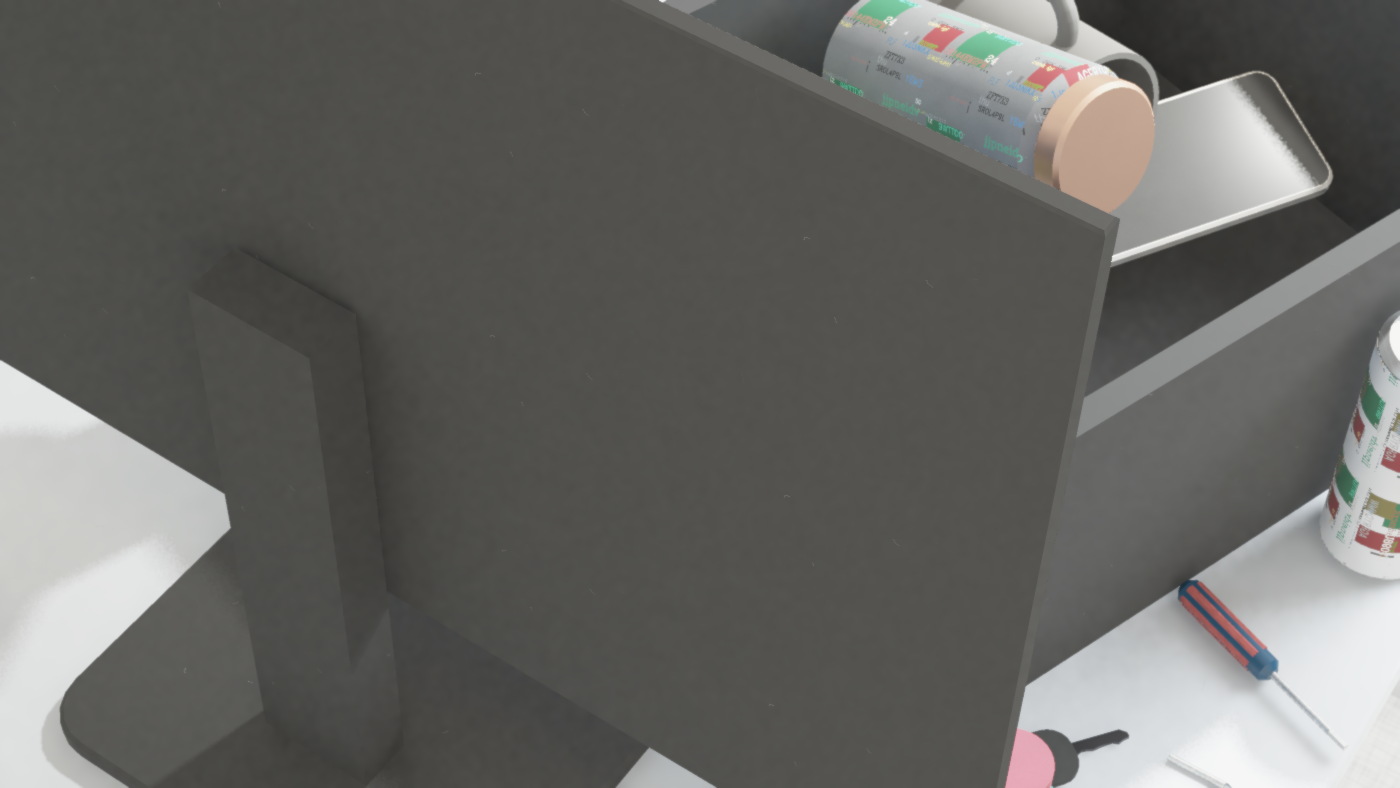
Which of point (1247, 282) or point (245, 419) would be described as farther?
point (1247, 282)

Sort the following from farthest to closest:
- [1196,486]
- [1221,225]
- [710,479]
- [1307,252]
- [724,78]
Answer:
[1307,252], [1221,225], [1196,486], [710,479], [724,78]

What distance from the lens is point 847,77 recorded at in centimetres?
120.4

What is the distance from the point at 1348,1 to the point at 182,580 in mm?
612

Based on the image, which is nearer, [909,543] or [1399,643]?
[909,543]

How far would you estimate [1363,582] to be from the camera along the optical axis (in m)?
1.206

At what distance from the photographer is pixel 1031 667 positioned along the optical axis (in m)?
1.156

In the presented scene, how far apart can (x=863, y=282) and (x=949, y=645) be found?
0.482ft

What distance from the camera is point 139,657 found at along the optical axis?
3.781 feet

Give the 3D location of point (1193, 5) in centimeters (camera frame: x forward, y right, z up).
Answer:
(137.3, 25.5, 20.0)

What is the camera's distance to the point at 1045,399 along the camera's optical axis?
28.96 inches

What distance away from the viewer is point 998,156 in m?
1.138

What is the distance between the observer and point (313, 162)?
87.8cm

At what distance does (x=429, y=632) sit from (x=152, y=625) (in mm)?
121

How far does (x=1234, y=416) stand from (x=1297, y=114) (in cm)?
28.1

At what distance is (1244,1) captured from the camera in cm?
133.8

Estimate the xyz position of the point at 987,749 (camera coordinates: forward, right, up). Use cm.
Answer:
(86.6, 9.4, -11.6)
